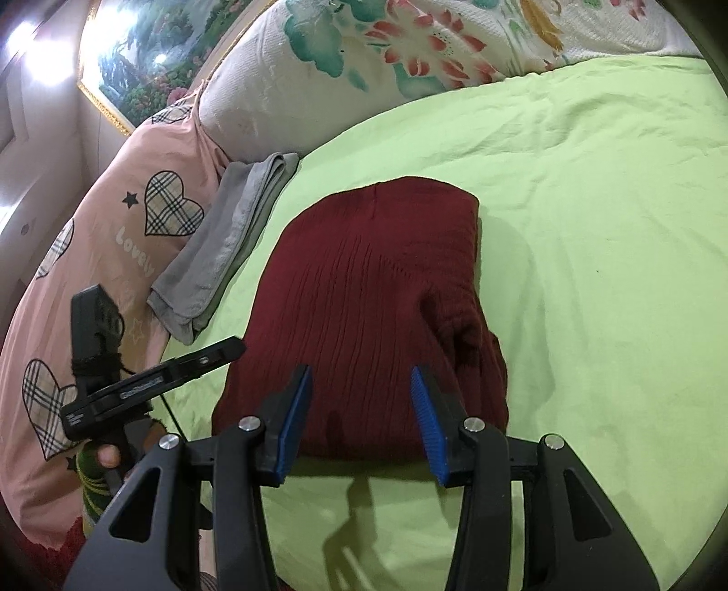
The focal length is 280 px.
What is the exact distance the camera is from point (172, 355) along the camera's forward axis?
1.684 feet

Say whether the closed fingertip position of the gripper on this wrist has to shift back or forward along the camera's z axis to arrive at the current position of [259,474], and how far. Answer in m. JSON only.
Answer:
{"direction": "back", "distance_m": 0.067}

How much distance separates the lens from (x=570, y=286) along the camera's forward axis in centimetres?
16.1

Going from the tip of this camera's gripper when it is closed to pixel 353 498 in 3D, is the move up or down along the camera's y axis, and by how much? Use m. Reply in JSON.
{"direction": "down", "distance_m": 0.098}

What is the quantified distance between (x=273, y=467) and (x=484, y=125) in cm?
41.6

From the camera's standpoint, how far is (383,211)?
9.40 inches

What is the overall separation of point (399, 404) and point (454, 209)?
153 millimetres

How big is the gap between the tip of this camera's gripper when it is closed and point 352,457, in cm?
5.4

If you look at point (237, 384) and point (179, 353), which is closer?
point (237, 384)

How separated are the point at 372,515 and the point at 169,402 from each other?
0.444 m

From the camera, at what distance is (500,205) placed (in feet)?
0.791

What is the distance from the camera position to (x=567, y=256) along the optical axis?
174mm

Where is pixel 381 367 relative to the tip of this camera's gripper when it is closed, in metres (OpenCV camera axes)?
(0.008, -0.001, 0.019)

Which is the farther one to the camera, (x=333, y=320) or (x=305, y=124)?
(x=305, y=124)

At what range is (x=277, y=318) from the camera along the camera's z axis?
20.5 cm

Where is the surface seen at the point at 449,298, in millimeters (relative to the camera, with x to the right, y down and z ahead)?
(46, -2, 147)

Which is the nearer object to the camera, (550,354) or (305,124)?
(550,354)

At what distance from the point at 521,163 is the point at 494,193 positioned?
5.2cm

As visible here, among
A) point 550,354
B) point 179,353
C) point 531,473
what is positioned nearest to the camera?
point 531,473

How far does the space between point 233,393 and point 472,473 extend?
0.181m

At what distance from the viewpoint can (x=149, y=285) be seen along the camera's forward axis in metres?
0.548

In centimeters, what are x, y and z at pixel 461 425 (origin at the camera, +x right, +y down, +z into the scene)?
(3.0, 3.8, 7.7)

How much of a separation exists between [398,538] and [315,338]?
14.2 centimetres

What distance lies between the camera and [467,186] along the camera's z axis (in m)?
0.281

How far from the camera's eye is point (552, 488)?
49mm

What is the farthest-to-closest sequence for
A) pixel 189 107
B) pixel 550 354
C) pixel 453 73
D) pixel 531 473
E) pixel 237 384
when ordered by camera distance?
1. pixel 189 107
2. pixel 453 73
3. pixel 237 384
4. pixel 550 354
5. pixel 531 473

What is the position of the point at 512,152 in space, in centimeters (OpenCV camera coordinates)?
(16.9, -17.1, 25.7)
